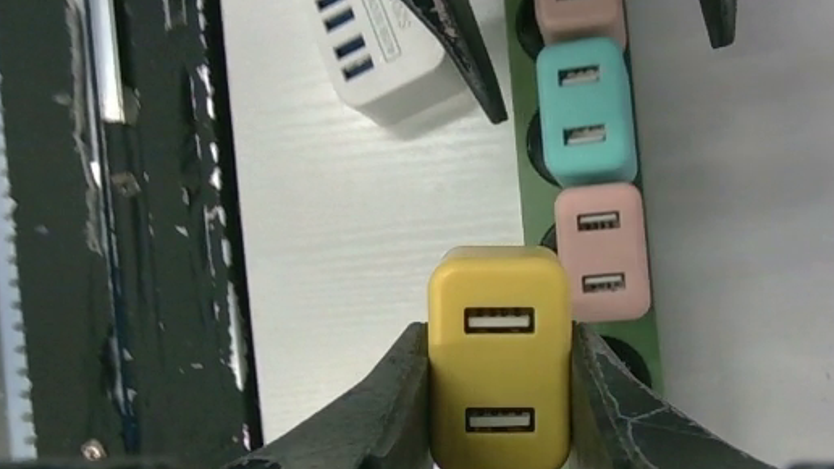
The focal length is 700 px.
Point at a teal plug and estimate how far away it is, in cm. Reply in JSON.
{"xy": [581, 67], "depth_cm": 20.7}
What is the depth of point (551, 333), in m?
0.121
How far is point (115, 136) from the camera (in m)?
0.328
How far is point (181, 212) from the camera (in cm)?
32.0
